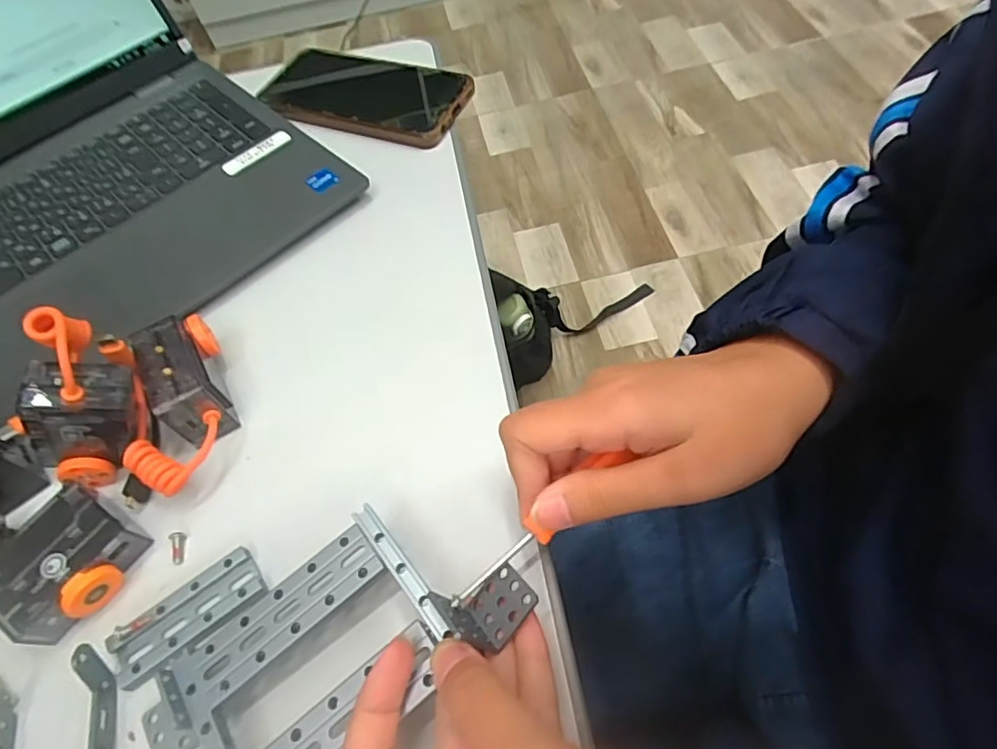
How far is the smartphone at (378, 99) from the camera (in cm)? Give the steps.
Edges: (273, 78), (460, 114)
Actual size across the view ≈ 14.4 cm
Apparent size = √((460 − 273)² + (114 − 78)²) = 190 px
Focal length ≈ 590 px
Depth = focal length × actual size ÷ apparent size = 590 × 14.4 ÷ 190 = 44.7 cm
